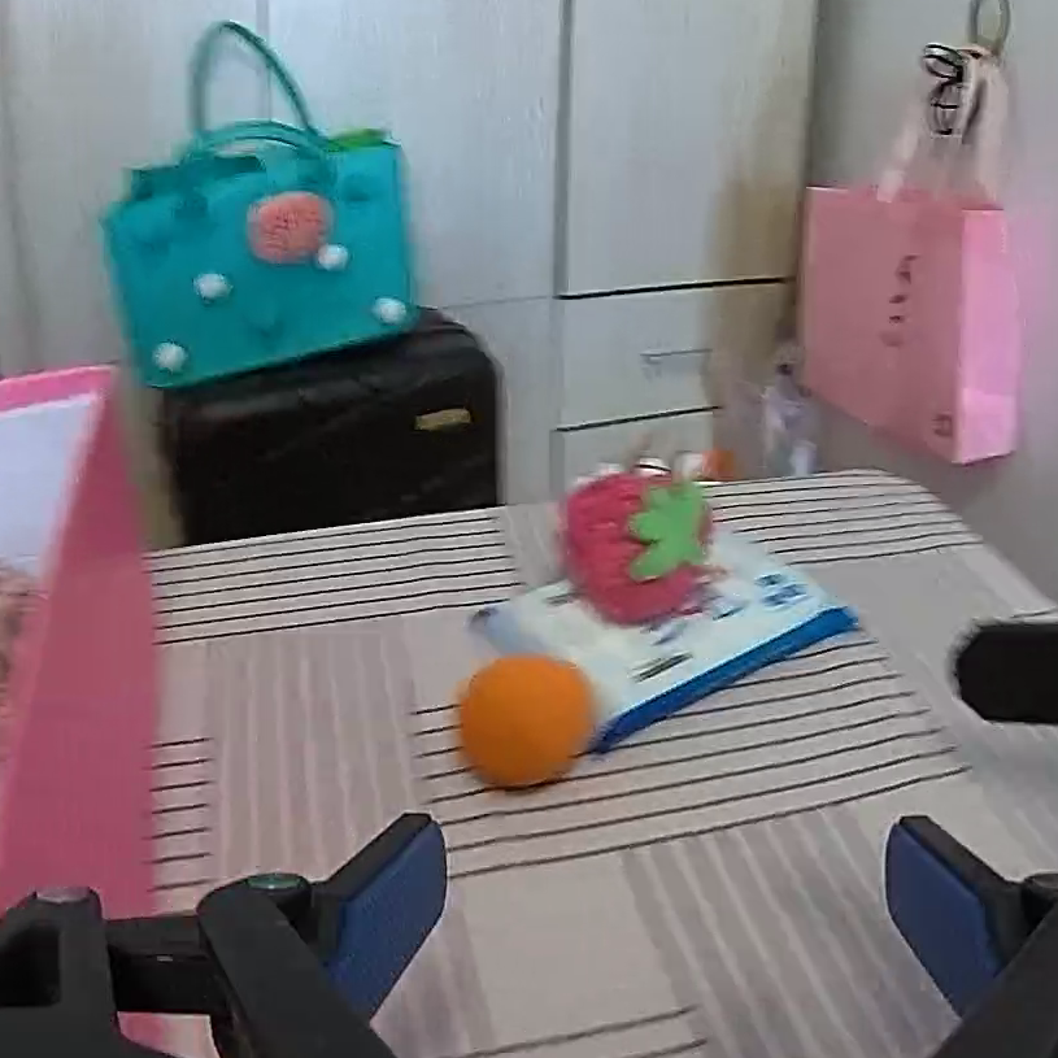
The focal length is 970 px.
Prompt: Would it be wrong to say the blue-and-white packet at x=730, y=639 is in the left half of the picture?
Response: yes

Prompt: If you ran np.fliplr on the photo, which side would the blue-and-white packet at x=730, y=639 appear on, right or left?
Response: left

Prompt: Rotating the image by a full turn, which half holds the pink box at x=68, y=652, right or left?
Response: left

